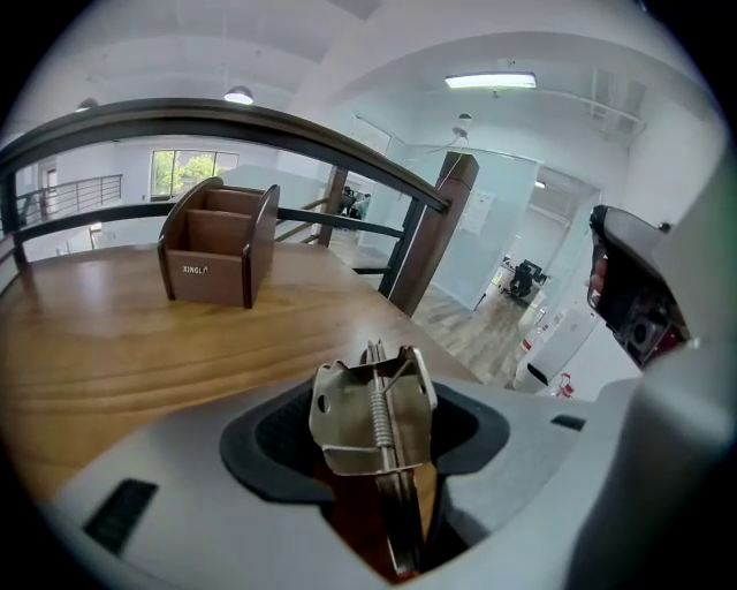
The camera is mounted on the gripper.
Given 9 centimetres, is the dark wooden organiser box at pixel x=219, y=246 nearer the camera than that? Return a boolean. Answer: false
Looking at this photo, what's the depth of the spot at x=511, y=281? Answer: around 387.9 centimetres
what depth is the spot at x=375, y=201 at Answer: around 348.5 centimetres
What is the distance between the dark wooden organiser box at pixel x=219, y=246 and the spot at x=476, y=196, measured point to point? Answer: around 315.1 centimetres
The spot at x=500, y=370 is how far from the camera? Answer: around 140.9 centimetres
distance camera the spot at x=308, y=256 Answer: around 34.0 centimetres
